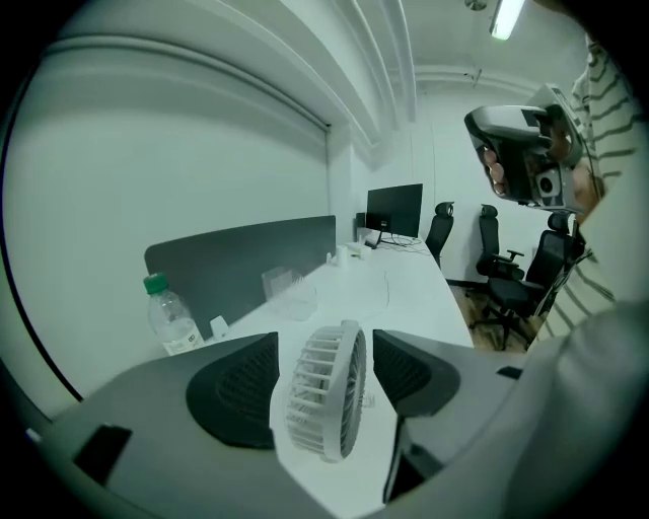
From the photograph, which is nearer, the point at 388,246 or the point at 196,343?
the point at 196,343

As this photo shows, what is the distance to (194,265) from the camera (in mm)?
253

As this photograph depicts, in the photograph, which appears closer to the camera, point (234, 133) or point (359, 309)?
point (359, 309)

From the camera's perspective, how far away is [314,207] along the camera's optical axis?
1.089 meters

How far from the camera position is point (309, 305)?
15.82 inches

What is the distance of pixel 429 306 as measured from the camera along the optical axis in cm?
40.5

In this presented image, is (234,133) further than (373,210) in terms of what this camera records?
No

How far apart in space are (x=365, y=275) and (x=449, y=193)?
179.1 centimetres

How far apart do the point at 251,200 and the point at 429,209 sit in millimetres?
1935

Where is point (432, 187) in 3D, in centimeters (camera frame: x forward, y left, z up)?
(155.7, -129.9, 86.5)

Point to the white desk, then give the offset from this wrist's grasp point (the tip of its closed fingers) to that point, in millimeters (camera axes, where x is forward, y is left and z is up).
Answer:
[406, 288], offset (411, -286, -60)

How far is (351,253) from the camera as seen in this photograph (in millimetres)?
965

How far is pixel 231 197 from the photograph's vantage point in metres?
0.547

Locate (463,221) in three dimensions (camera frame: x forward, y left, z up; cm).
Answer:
(148.8, -169.7, 44.6)

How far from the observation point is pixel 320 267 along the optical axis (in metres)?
0.752

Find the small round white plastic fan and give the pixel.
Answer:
(328, 402)

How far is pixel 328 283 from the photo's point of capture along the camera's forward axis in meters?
0.586

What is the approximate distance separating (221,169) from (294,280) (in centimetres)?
52.1

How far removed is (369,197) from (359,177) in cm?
20.9
